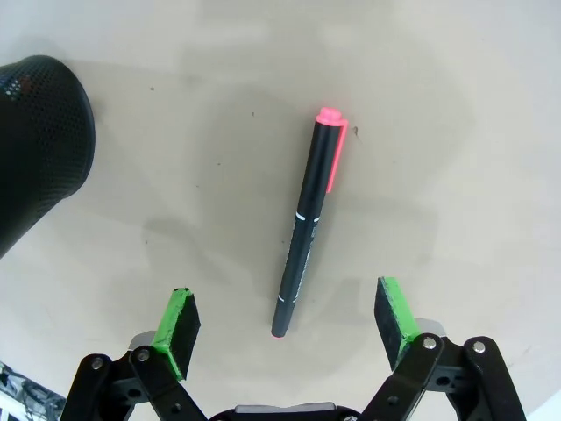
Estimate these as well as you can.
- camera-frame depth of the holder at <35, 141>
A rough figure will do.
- ~9 centimetres
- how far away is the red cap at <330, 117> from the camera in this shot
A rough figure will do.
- ~12 centimetres
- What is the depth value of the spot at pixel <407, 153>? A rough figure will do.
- ~13 centimetres
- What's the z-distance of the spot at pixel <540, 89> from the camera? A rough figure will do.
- ~11 centimetres
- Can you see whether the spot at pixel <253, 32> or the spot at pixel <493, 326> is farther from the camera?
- The spot at pixel <493, 326>
